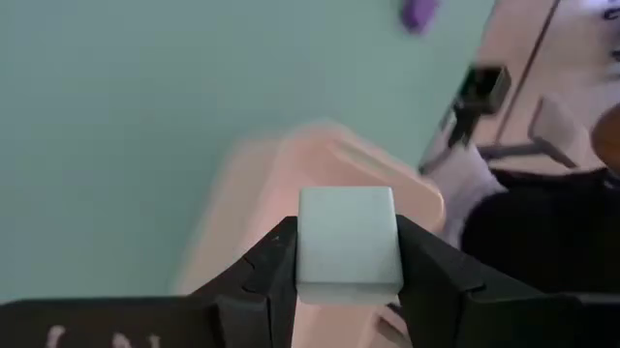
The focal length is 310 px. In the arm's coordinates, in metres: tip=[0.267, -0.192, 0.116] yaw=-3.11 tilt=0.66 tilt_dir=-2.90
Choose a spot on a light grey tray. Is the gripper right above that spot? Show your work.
Light grey tray: at (292, 184)
Going straight down, the gripper lands at: (211, 173)
Offset right in the image ≈ 0.059 m
Offset up in the image ≈ -0.015 m
Image right, in the arm's axes = (cos(yaw), sin(yaw)) = (cos(-3.11), sin(-3.11)) = (-1.000, -0.032)
Image up, in the arm's axes = (-sin(yaw), cos(yaw)) = (0.032, -1.000)
Move = offset right * image right + offset up * image up = 0.059 * (-1.000, -0.032) + (-0.015) * (0.032, -1.000) = (-0.059, 0.013) m
Target = tip + move = (0.267, -0.192) + (-0.059, 0.013) = (0.208, -0.179) m
Distance to move = sqrt((-0.059)^2 + 0.013^2) = 0.060 m
Lined up (within 0.02 m)? 0.060 >= 0.02, so no
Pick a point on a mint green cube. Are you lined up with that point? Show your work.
Mint green cube: at (348, 232)
Going straight down, the gripper lands at: (211, 173)
Offset right in the image ≈ -0.010 m (as if seen from straight overhead; perspective puts the point's pixel right of the landing spot)
Offset up in the image ≈ 0.007 m (as if seen from straight overhead; perspective puts the point's pixel below the landing spot)
Image right, in the arm's axes = (cos(yaw), sin(yaw)) = (cos(-3.11), sin(-3.11)) = (-1.000, -0.032)
Image up, in the arm's axes = (-sin(yaw), cos(yaw)) = (0.032, -1.000)
Move = offset right * image right + offset up * image up = -0.010 * (-1.000, -0.032) + 0.007 * (0.032, -1.000) = (0.010, -0.007) m
Target = tip + move = (0.267, -0.192) + (0.010, -0.007) = (0.277, -0.199) m
Distance to move = sqrt(0.010^2 + (-0.007)^2) = 0.012 m
Lined up (within 0.02 m)? 0.012 < 0.02, so yes
